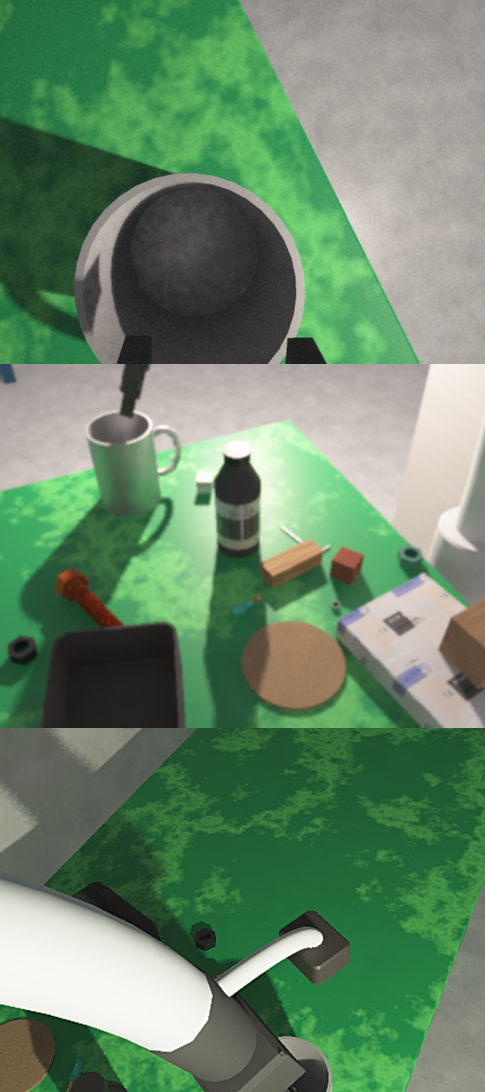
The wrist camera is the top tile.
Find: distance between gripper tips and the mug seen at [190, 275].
Approx. 13.0 cm.
